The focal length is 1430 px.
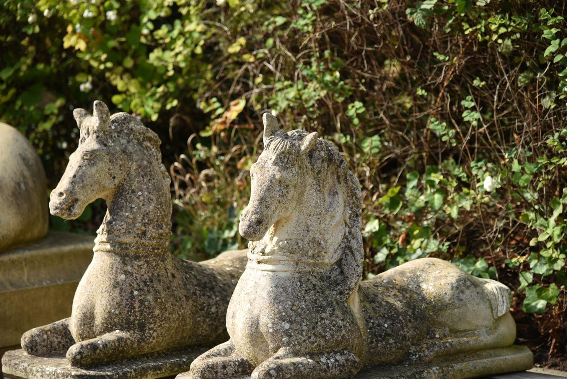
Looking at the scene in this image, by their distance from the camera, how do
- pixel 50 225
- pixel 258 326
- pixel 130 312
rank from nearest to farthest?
1. pixel 258 326
2. pixel 130 312
3. pixel 50 225

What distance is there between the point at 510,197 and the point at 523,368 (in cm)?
173

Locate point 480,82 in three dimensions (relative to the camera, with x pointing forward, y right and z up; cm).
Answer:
(809, 112, 61)

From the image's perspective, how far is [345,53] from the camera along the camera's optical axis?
928cm

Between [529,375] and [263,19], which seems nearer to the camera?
[529,375]

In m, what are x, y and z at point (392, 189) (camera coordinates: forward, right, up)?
(8.52, 0.65, 0.00)

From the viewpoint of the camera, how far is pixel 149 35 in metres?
11.8

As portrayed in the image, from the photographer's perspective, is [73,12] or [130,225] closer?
[130,225]

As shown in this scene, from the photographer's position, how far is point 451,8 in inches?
313

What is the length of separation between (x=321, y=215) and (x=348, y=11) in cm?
406

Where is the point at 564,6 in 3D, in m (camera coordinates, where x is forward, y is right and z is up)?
(7.33, 1.44, 0.94)

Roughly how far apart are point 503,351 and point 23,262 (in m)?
3.44

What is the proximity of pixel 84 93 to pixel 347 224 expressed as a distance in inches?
290

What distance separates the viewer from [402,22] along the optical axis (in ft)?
29.1

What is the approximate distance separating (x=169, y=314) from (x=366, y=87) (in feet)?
12.0

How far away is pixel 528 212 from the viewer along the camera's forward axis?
7.69 metres

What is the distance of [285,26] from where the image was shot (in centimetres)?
1066

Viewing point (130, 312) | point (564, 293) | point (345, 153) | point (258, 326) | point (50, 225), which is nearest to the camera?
point (258, 326)

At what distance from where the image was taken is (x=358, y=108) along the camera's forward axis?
8.96m

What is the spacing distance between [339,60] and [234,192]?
1.99 metres

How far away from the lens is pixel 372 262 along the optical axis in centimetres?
912

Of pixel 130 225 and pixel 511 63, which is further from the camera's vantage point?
pixel 511 63

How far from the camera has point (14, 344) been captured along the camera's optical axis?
8.43 meters
